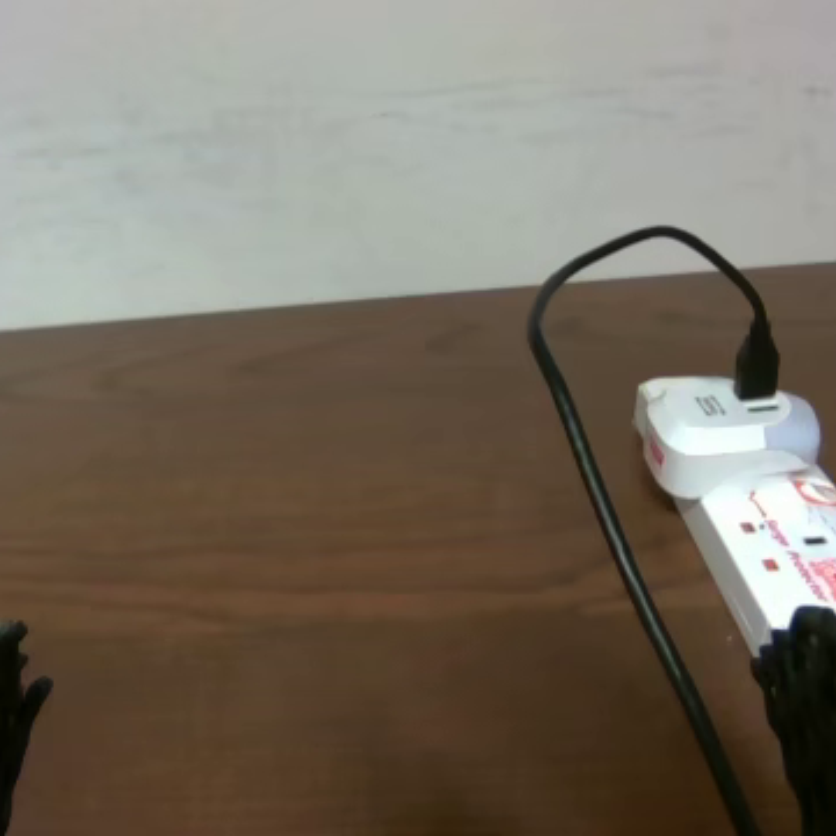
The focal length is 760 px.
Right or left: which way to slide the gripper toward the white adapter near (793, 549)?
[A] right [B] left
A
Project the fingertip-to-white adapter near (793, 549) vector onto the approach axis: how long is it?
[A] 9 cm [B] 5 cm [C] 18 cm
C
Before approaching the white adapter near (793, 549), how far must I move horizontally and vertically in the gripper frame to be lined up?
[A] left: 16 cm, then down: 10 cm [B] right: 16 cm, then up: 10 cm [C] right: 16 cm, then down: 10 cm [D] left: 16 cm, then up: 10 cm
C
